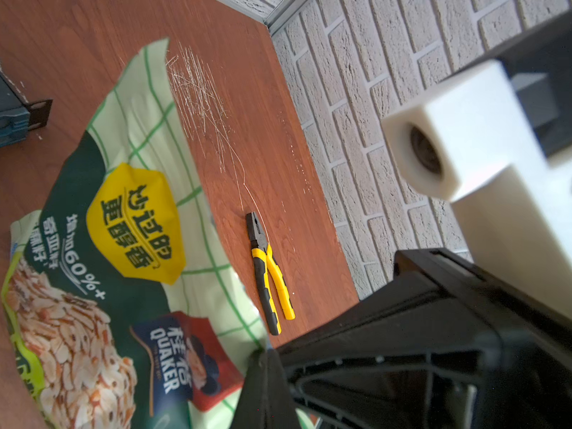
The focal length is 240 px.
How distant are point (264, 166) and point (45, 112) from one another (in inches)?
12.87

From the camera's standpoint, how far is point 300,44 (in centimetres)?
60.7

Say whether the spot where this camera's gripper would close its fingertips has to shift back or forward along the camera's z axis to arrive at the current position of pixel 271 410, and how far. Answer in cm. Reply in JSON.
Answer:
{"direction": "back", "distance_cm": 3.2}

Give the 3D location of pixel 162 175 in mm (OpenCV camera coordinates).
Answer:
(-48, -14, 90)

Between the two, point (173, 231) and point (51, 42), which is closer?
point (173, 231)

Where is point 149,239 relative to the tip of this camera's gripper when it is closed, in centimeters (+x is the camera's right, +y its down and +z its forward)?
(-4.9, -4.3, 0.3)

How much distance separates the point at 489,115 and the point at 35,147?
309mm

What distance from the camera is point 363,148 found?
1.944 ft

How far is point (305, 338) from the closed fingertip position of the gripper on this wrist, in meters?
0.017

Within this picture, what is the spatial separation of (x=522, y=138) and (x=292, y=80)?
0.648m

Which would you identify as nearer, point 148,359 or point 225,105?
point 148,359

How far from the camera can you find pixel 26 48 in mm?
213

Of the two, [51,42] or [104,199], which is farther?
[51,42]

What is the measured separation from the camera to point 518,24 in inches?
16.71

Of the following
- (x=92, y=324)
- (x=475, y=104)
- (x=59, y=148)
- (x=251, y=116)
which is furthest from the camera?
(x=251, y=116)

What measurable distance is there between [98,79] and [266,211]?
290 mm

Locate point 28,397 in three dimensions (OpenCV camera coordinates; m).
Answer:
(-0.194, 0.128, 0.161)

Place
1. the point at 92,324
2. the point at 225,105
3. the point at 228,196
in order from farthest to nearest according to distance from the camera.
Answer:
1. the point at 225,105
2. the point at 228,196
3. the point at 92,324

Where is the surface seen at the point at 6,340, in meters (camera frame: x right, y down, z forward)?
(-0.208, 0.088, 0.159)

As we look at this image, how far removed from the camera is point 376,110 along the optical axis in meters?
0.558

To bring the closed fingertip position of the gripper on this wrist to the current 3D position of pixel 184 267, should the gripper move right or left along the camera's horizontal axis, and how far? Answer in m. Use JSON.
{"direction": "left", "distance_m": 0.034}

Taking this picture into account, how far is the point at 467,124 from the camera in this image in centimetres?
7.0

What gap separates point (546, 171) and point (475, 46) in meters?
0.526

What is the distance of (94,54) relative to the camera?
26.2cm

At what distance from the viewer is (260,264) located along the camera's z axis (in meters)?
0.378

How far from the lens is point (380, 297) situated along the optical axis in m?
0.107

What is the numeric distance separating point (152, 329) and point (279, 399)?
0.238 feet
